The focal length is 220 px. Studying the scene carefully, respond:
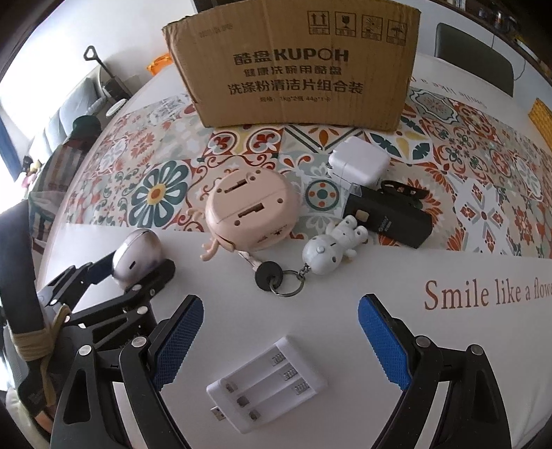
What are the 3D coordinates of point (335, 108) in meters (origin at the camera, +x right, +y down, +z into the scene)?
(0.060, -0.121, 0.194)

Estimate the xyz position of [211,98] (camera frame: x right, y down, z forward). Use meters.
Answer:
(-0.073, -0.143, 0.206)

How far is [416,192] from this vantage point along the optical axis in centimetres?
15.6

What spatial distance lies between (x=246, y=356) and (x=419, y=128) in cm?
30.7

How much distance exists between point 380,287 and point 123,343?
6.92 inches

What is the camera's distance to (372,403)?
0.10 meters

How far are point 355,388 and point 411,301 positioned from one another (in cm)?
7.6

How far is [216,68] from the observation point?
16.9cm

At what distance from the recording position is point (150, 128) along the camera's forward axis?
11.85 inches

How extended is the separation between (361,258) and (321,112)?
6.09 inches

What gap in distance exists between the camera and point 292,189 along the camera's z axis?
15.8cm

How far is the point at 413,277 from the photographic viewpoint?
0.14 m

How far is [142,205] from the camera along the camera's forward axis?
8.59 inches

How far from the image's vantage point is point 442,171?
177 millimetres

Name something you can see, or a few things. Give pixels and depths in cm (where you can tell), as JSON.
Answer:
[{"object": "pink round toy", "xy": [249, 211], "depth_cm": 14.9}, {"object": "white power adapter", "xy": [358, 162], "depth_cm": 15.8}, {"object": "white three-slot battery charger", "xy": [267, 383], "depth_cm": 12.0}, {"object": "patterned mat", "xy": [487, 207]}, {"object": "cardboard box", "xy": [298, 68], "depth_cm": 16.1}, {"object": "white bear keychain", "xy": [330, 249], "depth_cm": 13.4}]

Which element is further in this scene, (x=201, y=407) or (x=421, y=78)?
(x=421, y=78)

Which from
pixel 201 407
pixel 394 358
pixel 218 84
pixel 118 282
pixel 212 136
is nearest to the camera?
pixel 394 358

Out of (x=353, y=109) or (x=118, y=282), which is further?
(x=353, y=109)
